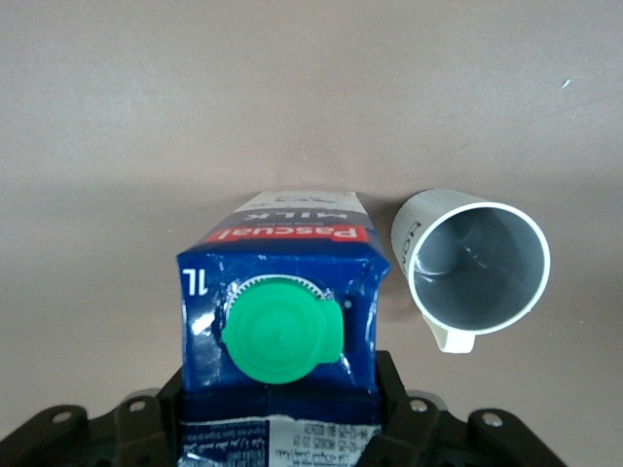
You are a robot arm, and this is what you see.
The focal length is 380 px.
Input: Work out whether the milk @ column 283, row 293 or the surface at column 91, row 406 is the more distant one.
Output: The surface at column 91, row 406
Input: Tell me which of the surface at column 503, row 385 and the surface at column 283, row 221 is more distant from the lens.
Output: The surface at column 503, row 385
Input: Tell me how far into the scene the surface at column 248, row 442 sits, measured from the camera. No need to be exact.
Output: 5 inches
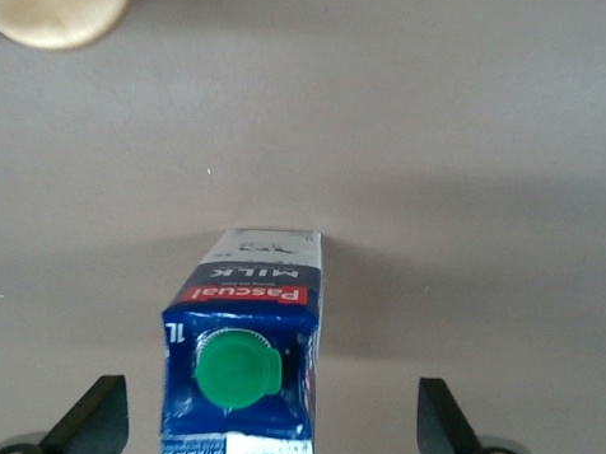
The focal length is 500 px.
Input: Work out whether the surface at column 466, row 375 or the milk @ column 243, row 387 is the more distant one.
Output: The surface at column 466, row 375
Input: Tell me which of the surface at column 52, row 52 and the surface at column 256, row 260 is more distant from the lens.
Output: The surface at column 52, row 52
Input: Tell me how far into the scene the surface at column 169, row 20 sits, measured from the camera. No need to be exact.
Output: 14 inches
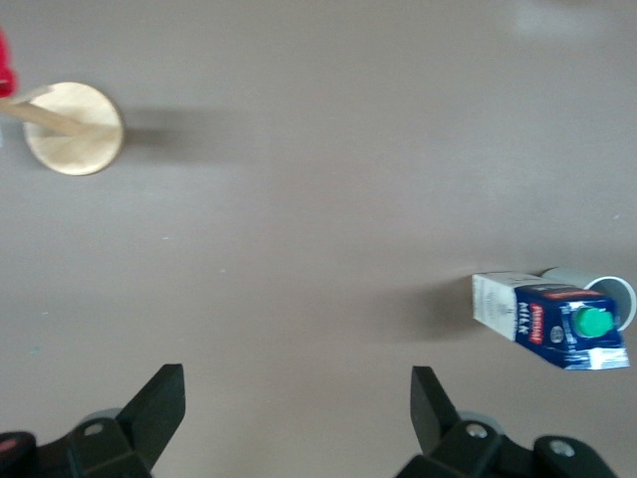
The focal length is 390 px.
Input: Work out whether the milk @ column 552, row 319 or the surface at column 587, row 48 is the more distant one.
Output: The surface at column 587, row 48
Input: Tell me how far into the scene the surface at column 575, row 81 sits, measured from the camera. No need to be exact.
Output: 23 inches
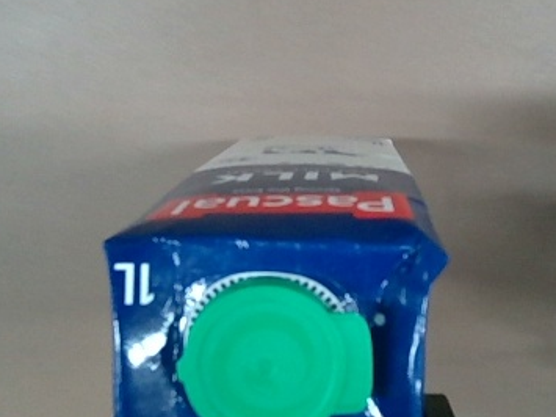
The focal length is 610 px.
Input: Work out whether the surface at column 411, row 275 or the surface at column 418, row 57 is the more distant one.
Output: The surface at column 418, row 57
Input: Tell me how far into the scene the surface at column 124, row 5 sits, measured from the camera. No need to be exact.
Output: 14 inches
